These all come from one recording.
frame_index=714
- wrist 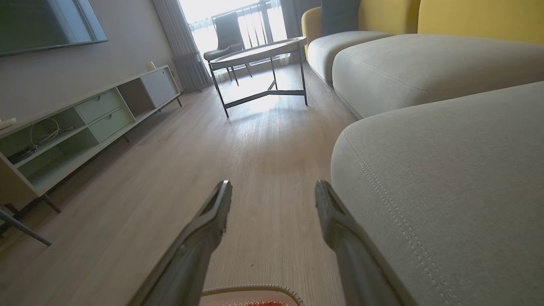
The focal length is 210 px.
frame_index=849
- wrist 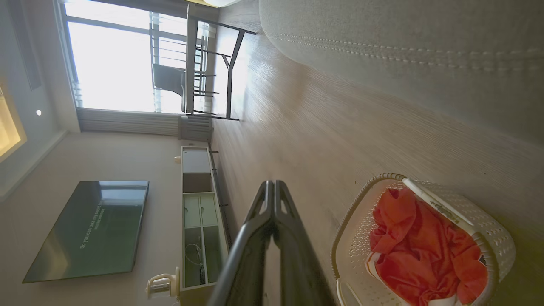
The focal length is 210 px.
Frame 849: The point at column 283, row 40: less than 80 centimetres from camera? Yes
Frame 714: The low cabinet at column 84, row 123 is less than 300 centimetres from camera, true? Yes
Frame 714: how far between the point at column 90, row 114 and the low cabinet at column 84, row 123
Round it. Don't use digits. Eight centimetres
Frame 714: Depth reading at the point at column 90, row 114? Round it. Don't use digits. One hundred forty-two centimetres
